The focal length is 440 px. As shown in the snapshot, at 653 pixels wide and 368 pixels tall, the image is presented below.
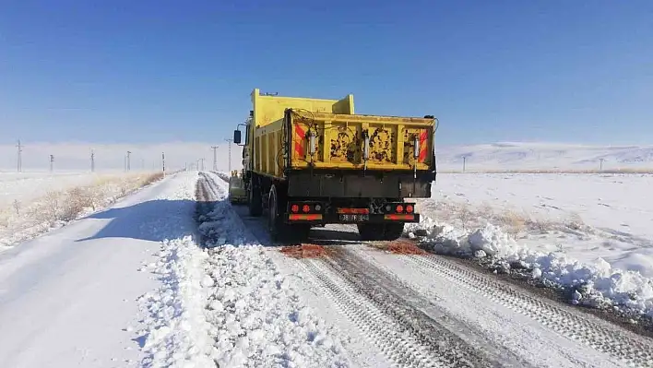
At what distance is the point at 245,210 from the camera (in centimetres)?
1540

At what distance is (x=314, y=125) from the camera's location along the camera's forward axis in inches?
328

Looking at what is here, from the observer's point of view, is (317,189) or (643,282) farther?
(317,189)

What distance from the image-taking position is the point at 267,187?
10969 mm

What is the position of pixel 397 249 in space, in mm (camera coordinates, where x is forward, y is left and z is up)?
(8930, -1461, -1338)

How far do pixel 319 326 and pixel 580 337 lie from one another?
2.67 metres

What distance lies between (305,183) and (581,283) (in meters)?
4.80

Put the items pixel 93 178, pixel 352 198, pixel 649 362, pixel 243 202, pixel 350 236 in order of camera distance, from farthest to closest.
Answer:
1. pixel 93 178
2. pixel 243 202
3. pixel 350 236
4. pixel 352 198
5. pixel 649 362

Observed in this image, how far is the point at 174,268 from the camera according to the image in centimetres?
656

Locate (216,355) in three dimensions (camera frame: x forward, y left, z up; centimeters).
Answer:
(390, 98, -153)

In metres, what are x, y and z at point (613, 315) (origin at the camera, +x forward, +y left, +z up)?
(5.08, -3.34, -1.53)

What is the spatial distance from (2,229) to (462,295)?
47.5ft

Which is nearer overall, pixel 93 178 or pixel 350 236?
pixel 350 236

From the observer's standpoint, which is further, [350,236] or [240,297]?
[350,236]

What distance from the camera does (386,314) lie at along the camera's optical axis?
5039 millimetres

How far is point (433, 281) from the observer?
6.47 m

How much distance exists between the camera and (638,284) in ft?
19.0

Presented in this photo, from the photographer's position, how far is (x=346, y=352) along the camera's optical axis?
159 inches

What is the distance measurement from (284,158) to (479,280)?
13.6 ft

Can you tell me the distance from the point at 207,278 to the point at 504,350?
4043mm

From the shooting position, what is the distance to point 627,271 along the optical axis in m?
6.39

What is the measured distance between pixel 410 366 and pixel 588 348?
1830 mm

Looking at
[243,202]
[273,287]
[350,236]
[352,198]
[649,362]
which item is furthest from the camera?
[243,202]
